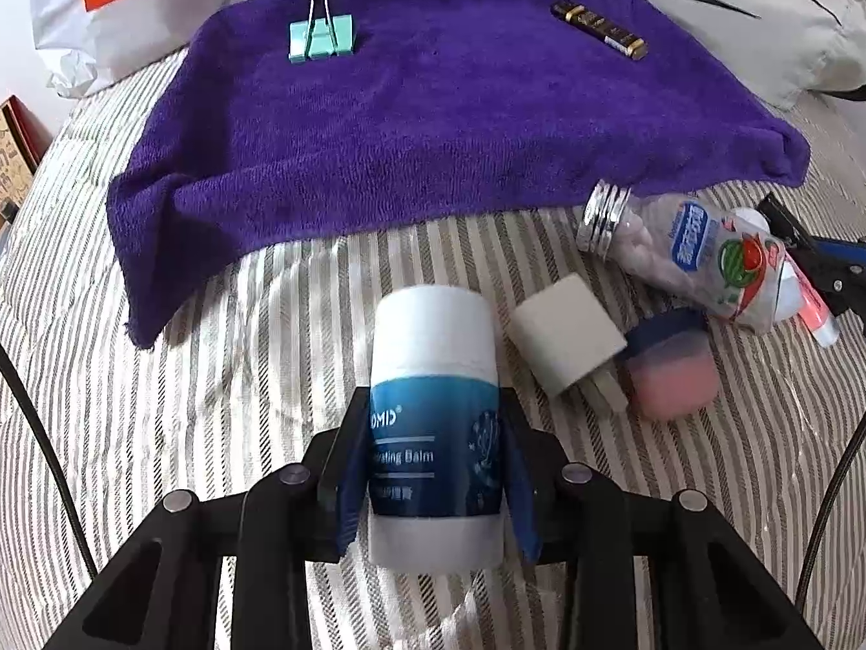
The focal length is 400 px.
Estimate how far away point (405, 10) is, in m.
0.236
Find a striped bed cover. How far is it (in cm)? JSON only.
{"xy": [258, 364], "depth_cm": 13.3}
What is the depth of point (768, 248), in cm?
10.5
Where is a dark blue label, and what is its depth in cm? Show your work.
Pixel: (434, 428)
Edges: (372, 446), (499, 446)
Size in pixels = 499 - 372 = 127 px
Physical size ≈ 3.1 cm
Distance = focal length * physical size / size in pixels = 400 * 3.1 / 127 = 9.8 cm
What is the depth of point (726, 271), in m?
0.107
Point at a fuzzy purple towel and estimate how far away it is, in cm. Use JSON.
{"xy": [466, 101], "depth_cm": 18.7}
